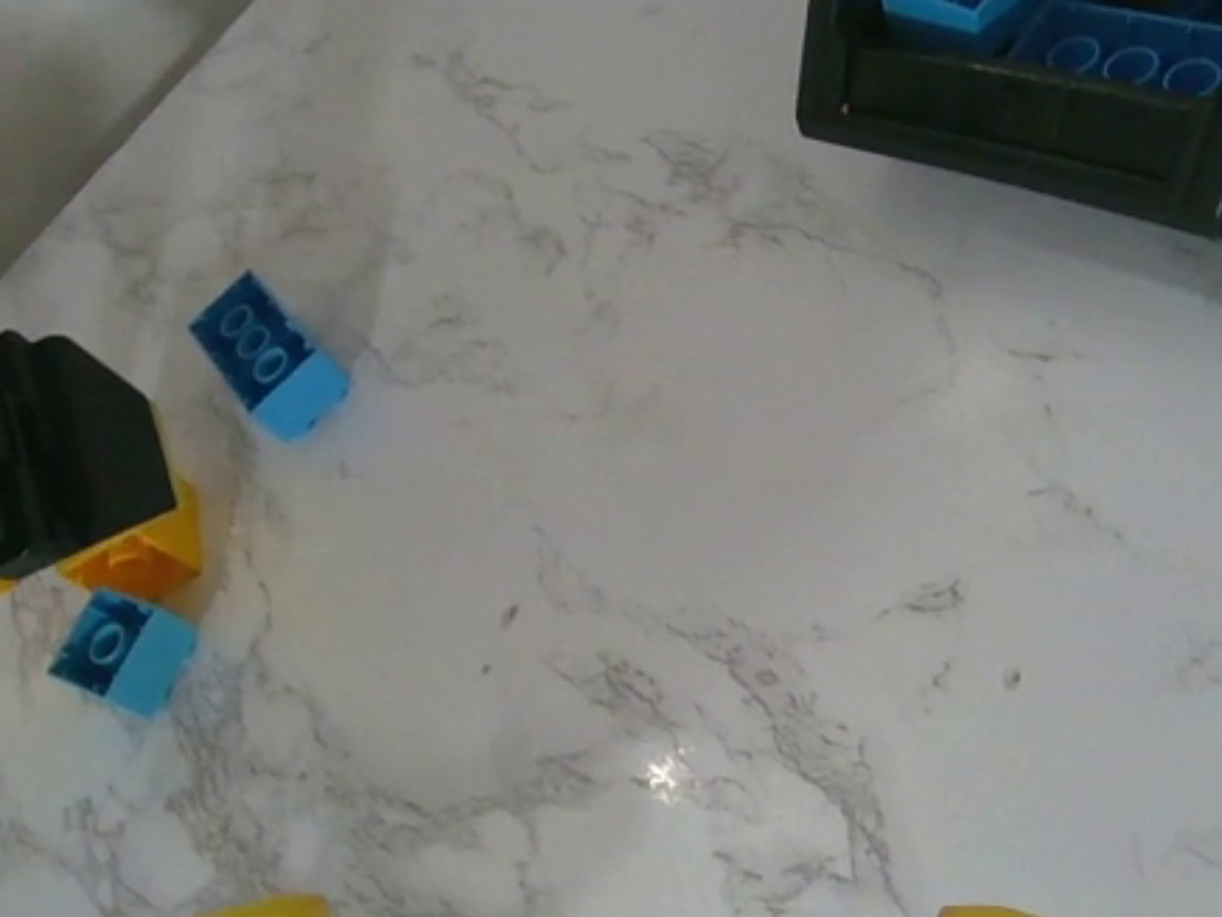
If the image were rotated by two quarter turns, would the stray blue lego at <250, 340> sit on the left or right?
right
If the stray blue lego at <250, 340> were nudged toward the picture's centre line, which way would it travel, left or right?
right
